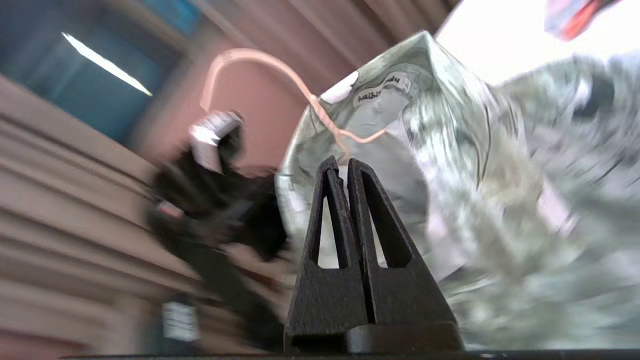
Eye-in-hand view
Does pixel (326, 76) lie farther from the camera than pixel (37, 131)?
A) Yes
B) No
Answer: A
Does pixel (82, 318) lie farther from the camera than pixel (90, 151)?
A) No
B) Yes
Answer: B
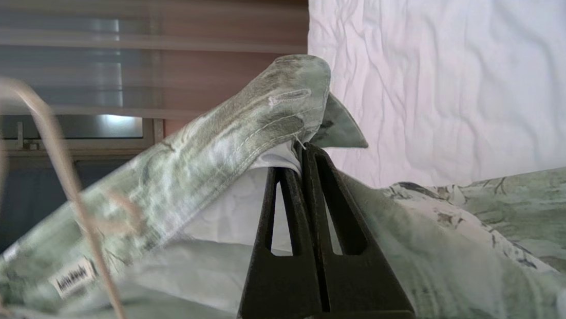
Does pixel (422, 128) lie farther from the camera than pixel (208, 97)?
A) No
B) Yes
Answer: A
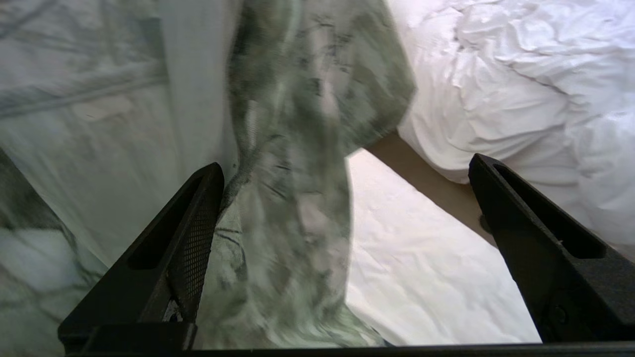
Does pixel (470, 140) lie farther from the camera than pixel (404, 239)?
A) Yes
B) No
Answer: A
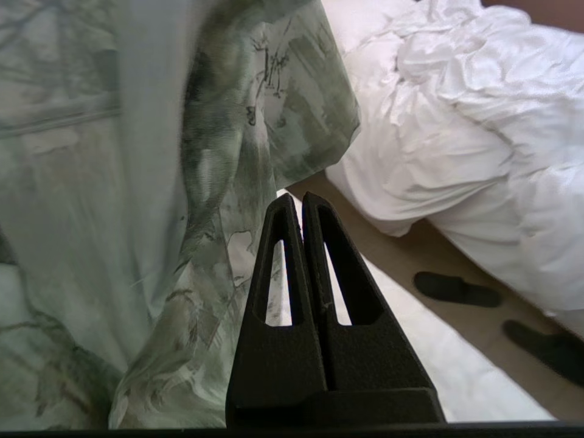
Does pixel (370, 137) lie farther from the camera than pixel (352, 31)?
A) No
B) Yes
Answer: A
